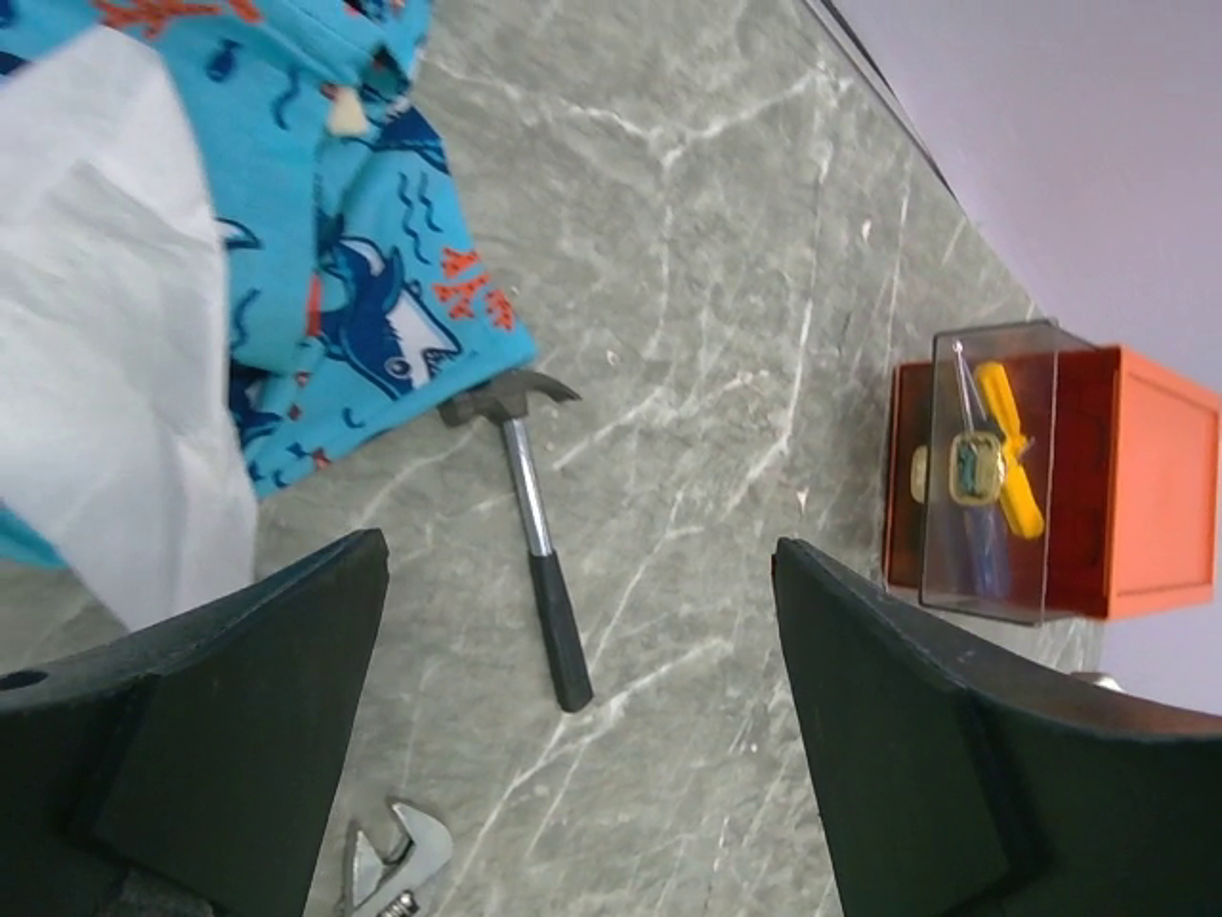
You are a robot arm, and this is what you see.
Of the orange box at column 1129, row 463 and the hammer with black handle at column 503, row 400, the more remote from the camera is the orange box.
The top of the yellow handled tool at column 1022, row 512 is 13.8 cm above the table.
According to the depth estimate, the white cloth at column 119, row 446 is 20.6 cm from the camera.
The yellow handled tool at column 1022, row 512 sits 38.9 cm from the camera.
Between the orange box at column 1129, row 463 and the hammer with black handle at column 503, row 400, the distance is 38.1 cm.
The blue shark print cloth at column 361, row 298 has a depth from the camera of 29.1 cm.
